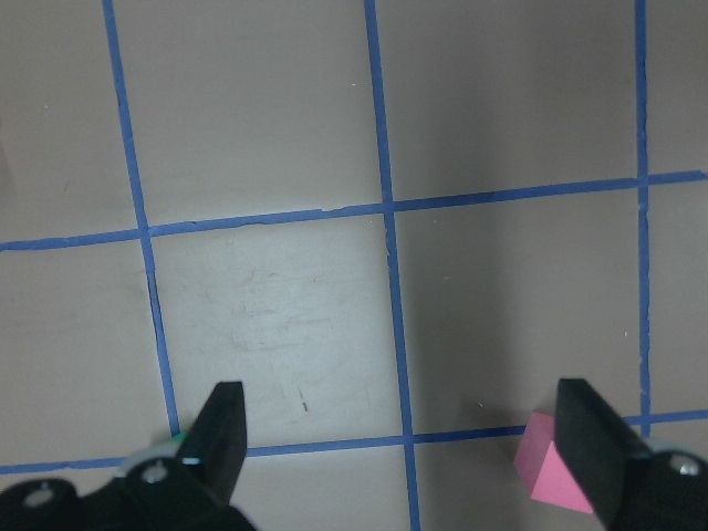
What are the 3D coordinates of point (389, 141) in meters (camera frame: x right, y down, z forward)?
(0.031, -0.119, 0.483)

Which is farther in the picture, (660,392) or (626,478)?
(660,392)

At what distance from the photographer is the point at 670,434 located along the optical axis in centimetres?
50.4

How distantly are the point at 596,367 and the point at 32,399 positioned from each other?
0.562 metres

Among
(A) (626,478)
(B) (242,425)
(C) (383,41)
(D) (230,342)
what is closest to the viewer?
(A) (626,478)

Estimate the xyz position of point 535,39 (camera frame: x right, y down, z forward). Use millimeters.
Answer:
(165, -210, 472)

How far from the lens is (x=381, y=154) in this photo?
484mm

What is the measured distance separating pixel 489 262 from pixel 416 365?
12.3cm

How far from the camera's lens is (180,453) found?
0.109 meters

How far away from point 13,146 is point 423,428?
483mm

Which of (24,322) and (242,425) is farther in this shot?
(24,322)

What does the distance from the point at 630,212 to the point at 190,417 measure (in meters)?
0.472

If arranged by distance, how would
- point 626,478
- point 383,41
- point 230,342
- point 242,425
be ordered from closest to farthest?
1. point 626,478
2. point 242,425
3. point 383,41
4. point 230,342

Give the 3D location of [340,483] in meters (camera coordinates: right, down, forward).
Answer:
(-0.017, 0.218, 0.517)

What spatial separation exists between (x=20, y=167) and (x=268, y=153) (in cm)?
24.0

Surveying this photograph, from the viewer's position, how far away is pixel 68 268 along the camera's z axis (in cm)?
50.2

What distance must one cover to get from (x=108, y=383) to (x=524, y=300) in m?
0.419

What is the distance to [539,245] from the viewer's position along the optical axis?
49.0 centimetres

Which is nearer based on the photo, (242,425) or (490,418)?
(242,425)

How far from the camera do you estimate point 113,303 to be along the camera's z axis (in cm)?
50.5

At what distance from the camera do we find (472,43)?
0.472m

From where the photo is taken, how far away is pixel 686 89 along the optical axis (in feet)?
1.556

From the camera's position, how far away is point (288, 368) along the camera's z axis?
0.508 metres
